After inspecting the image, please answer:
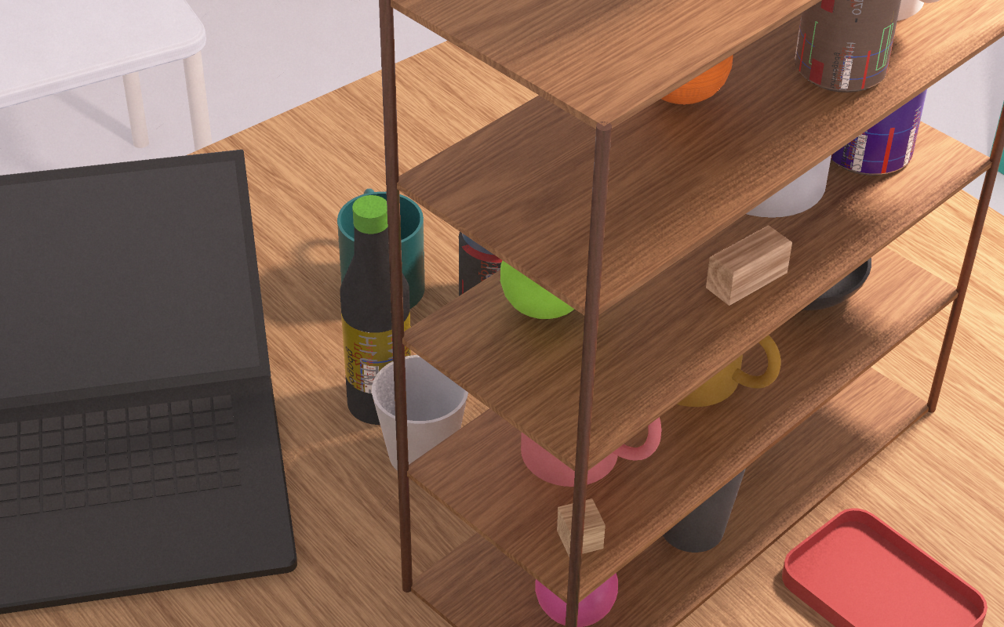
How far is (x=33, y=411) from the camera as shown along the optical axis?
1.584 meters

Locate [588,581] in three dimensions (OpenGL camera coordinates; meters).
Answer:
(0.063, -0.195, -1.280)

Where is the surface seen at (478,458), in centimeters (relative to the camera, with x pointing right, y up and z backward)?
(-1.9, -11.2, -136.7)

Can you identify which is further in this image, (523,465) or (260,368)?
(260,368)

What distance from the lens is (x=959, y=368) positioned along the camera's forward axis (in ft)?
5.441

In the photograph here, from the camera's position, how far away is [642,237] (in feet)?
3.692

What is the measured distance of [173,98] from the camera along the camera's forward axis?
325.4 cm

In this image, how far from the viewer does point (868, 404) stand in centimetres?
161.4

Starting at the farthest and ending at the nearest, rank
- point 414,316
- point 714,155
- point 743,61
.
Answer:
point 414,316, point 743,61, point 714,155

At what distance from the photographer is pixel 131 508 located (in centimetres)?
150.2

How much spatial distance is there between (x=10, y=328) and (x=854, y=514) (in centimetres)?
76.3

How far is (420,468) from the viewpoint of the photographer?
135.9 centimetres

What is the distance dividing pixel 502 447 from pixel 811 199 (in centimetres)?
30.8

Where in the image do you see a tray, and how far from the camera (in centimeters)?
(877, 578), 146.9 centimeters

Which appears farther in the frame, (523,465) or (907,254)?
(907,254)

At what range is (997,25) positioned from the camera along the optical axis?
4.297 feet

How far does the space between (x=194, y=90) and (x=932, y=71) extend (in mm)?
1592

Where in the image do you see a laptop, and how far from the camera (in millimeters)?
(135,385), 1603 millimeters

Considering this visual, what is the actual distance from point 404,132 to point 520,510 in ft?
2.277
